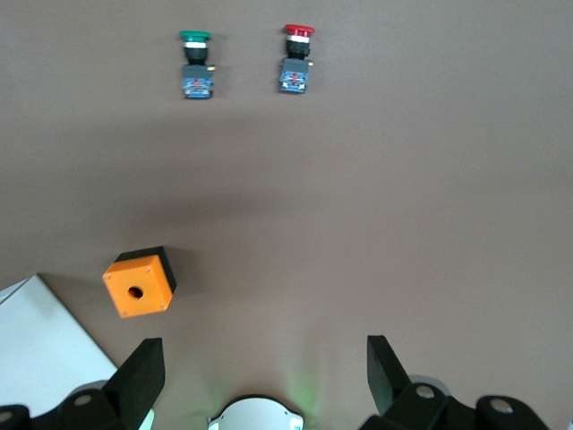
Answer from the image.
The distance from the fingertips to the orange box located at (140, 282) is 393 mm.
